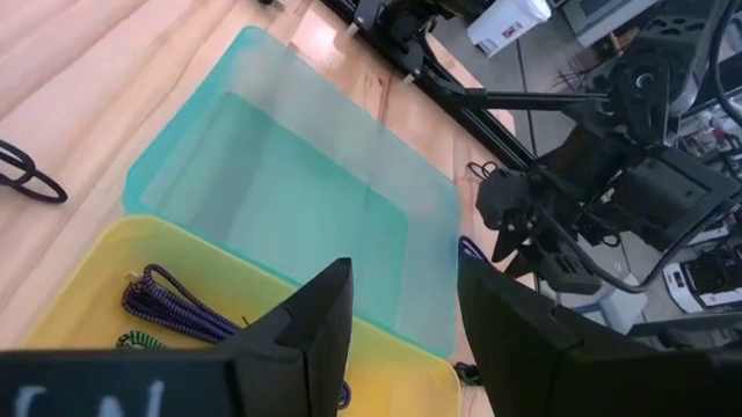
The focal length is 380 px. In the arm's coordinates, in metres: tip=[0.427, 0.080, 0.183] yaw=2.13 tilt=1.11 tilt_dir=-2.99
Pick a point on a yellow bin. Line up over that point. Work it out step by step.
Yellow bin: at (402, 381)
Going straight down, the gripper lands at: (200, 383)
Gap right in the picture ≈ 0.160 m
Gap up in the picture ≈ 0.019 m
Picture right, in the arm's axes = (cos(yaw), sin(yaw)) = (cos(2.13), sin(2.13)) = (-0.531, 0.848)
Picture up, in the arm's axes = (-sin(yaw), cos(yaw)) = (-0.848, -0.531)
Move = gap right · picture right + gap up · picture up = 0.160 · (-0.531, 0.848) + 0.019 · (-0.848, -0.531) = (-0.101, 0.126) m
Goal = tip + move = (0.427, 0.080) + (-0.101, 0.126) = (0.326, 0.206) m
Distance to move = √((-0.101)² + 0.126²) = 0.161 m
Lined up before the move (within 0.02 m)? 0.161 ≥ 0.02, so no
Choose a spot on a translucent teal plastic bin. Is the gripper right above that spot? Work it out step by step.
Translucent teal plastic bin: at (274, 169)
Going straight down, the gripper lands at: (200, 383)
Gap right in the picture ≈ 0.015 m
Gap up in the picture ≈ 0.178 m
Picture right, in the arm's axes = (cos(yaw), sin(yaw)) = (cos(2.13), sin(2.13)) = (-0.531, 0.848)
Picture up, in the arm's axes = (-sin(yaw), cos(yaw)) = (-0.848, -0.531)
Move = gap right · picture right + gap up · picture up = 0.015 · (-0.531, 0.848) + 0.178 · (-0.848, -0.531) = (-0.159, -0.082) m
Goal = tip + move = (0.427, 0.080) + (-0.159, -0.082) = (0.268, -0.002) m
Distance to move = √((-0.159)² + (-0.082)²) = 0.179 m
Lined up (within 0.02 m)? 0.179 ≥ 0.02, so no
